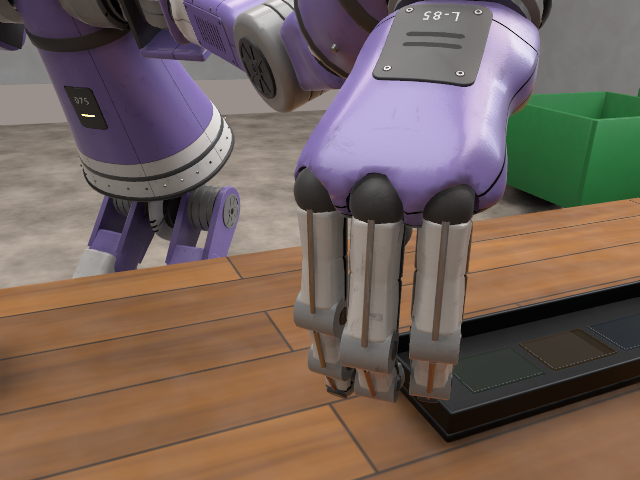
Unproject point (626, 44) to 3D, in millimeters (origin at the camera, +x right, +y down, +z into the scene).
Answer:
(3456, -2204, 6524)

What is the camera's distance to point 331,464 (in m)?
0.401

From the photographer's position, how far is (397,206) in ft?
0.556

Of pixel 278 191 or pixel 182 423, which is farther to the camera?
pixel 278 191

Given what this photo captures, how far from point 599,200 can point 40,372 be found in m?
3.201

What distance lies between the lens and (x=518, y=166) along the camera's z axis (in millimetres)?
3464

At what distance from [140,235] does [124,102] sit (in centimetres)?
33.9

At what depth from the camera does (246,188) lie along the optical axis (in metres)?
3.827

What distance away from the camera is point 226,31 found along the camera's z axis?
558 mm

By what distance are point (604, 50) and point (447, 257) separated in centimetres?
772.8

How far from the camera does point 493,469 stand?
400mm

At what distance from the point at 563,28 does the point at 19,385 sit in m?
8.080

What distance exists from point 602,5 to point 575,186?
4.797m

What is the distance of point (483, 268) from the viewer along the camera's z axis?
2.328ft

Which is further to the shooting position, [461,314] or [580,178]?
[580,178]

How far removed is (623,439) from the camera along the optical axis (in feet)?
1.418

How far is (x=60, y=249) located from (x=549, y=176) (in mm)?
2622

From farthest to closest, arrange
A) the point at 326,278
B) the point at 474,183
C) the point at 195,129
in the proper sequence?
the point at 195,129 > the point at 326,278 > the point at 474,183

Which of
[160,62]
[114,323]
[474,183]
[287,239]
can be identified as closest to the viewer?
[474,183]

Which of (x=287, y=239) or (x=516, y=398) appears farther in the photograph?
(x=287, y=239)

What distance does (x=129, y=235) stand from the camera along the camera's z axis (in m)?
1.116

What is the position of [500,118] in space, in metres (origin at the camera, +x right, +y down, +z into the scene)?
(0.057, -0.039, 0.184)

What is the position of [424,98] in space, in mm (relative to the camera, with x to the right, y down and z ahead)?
(33, -45, 183)
